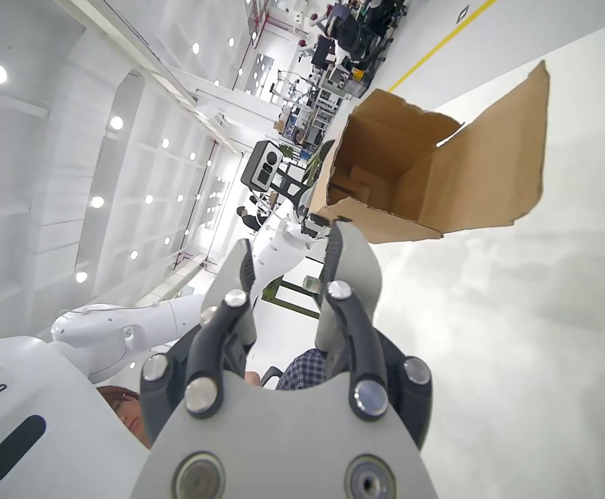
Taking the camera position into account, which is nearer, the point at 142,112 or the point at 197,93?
the point at 142,112

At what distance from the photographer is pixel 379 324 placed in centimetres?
44.6

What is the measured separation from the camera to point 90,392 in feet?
0.887

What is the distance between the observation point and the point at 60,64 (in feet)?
9.558

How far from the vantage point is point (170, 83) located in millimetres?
4229

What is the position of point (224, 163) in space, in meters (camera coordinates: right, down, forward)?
(-2.138, -2.179, 6.747)

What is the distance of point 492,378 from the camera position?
220 millimetres

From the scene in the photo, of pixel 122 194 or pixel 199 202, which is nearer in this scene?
pixel 122 194

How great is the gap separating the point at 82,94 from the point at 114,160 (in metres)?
1.144

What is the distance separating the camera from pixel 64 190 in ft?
11.302

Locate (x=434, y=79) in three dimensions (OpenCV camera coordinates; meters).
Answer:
(1.016, -1.148, 1.562)

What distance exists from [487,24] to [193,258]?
6951 millimetres

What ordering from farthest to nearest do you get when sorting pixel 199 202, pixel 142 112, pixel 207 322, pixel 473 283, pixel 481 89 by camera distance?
pixel 199 202 → pixel 142 112 → pixel 481 89 → pixel 473 283 → pixel 207 322

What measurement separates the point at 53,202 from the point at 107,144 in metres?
1.358

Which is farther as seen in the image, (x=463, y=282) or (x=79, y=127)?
(x=79, y=127)

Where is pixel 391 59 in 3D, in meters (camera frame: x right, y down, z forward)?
(1.148, -2.111, 2.579)

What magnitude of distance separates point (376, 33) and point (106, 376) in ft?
13.000

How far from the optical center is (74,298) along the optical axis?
12.908 feet

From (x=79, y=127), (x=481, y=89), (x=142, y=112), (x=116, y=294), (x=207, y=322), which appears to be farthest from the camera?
(x=116, y=294)

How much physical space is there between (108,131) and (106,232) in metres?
1.886

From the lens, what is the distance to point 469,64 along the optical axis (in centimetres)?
122.7

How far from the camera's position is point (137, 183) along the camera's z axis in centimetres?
466.4

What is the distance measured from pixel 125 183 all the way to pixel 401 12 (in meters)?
5.364
